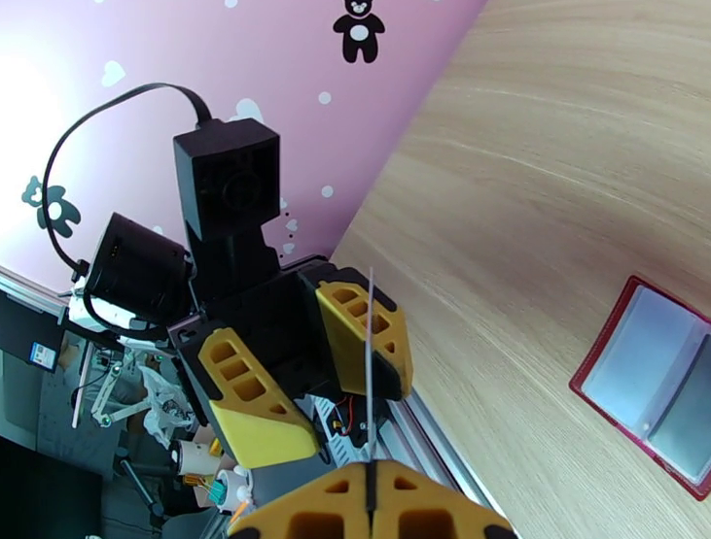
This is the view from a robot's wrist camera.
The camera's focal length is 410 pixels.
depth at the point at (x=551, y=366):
12.1 in
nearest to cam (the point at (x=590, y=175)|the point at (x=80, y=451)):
The point at (x=590, y=175)
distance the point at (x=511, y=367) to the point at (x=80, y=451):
133.3 in
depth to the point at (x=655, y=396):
8.4 in
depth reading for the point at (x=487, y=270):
16.3 in
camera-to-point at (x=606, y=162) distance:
12.8 in
